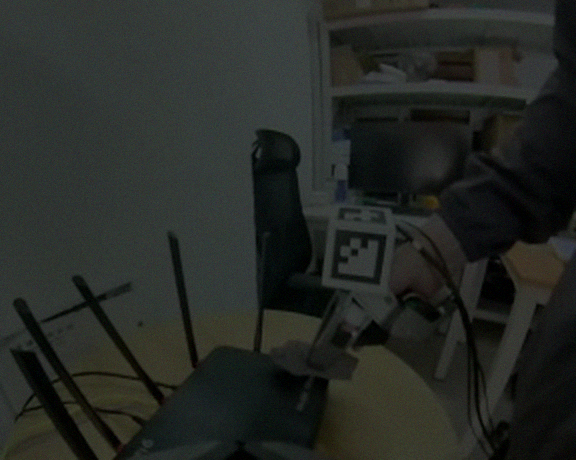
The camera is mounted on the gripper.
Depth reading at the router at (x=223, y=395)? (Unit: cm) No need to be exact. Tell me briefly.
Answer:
Maybe 31cm.
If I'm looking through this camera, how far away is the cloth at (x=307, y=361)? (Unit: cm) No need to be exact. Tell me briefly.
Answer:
Roughly 35cm from the viewpoint.
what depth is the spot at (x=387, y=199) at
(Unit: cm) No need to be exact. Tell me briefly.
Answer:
Roughly 168cm.
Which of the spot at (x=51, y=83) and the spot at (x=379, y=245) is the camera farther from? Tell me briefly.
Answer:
The spot at (x=51, y=83).
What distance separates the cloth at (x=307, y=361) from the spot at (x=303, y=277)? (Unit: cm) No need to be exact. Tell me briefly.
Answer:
Close to 65cm.
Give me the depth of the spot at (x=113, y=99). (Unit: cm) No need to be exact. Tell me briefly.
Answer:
Looks like 51cm.
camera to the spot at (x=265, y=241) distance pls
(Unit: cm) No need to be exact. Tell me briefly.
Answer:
The spot at (x=265, y=241) sits about 48cm away.
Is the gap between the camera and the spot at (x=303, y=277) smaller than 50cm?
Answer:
No.
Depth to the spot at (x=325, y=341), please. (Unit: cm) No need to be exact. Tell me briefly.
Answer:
Approximately 33cm.
